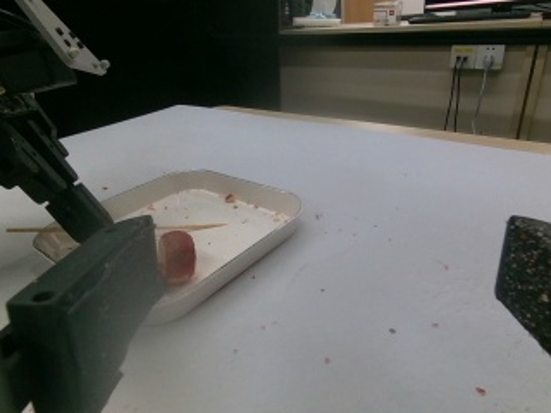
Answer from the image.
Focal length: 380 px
Checking: how far is point x=267, y=18 from point x=186, y=293 (inches)? Reply in plain English.
=> distance from point x=267, y=18 to point x=186, y=293 is roughly 54.9 inches
Give the depth of point x=267, y=18 relative to the camera. In inches, please. Reply in plain English.
=> The z-distance from the camera to point x=267, y=18 is 54.2 inches.
What depth would a depth sensor at the camera report for point x=176, y=374 (inches)? Reply in plain English.
=> Point x=176, y=374 lies at roughly 6.8 inches from the camera.
What is the distance between the camera and point x=384, y=76 (inches)? Reply in plain English.
=> The scene depth at point x=384, y=76 is 58.2 inches.
Compare the depth of point x=49, y=86 and point x=49, y=324; which is closer to the camera? Reply in plain English.
=> In this photo, of point x=49, y=86 and point x=49, y=324, the one closer to the camera is point x=49, y=324.
How far does point x=11, y=160 lie from the point of view of this shot (inches)? Reply in plain English.
=> Seen from the camera, point x=11, y=160 lies at a depth of 8.8 inches.
From where this photo was taken, how far away is point x=186, y=293 (inches)? Reply in plain English.
=> The distance between the lens and point x=186, y=293 is 7.7 inches.
